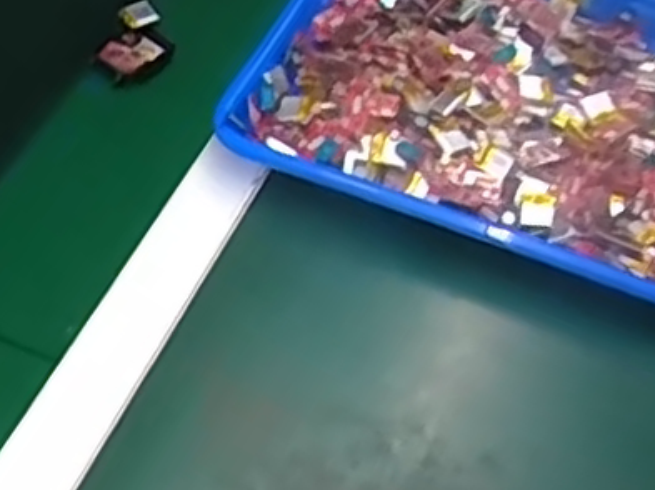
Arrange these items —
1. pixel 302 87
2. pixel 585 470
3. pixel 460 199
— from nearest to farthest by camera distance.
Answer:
pixel 585 470
pixel 460 199
pixel 302 87

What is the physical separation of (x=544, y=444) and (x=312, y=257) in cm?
15.9

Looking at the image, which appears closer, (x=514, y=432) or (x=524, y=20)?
(x=514, y=432)

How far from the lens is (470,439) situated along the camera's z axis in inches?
18.77

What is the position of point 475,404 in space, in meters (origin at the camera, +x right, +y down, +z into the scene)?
(0.072, 0.077, 0.488)

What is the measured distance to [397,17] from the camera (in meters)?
0.631

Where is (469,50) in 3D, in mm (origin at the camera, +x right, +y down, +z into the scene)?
(86, -117, 623)

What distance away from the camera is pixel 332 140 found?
56.9 cm

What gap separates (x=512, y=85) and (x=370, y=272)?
0.500 feet

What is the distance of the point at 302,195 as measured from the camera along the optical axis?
21.84 inches

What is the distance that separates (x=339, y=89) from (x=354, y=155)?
4.8cm

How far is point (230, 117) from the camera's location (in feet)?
1.836

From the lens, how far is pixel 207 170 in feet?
1.879

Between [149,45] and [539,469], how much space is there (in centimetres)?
34.8

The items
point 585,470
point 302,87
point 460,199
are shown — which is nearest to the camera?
point 585,470

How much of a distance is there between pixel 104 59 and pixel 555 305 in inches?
12.31

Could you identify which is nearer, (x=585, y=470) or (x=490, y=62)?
(x=585, y=470)

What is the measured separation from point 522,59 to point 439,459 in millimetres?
284

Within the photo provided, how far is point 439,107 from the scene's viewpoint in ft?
1.959

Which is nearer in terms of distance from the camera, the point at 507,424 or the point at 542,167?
the point at 507,424

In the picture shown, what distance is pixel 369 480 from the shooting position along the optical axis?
466 mm

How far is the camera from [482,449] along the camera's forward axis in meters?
0.475

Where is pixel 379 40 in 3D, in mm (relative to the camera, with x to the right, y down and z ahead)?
(30, -120, 604)
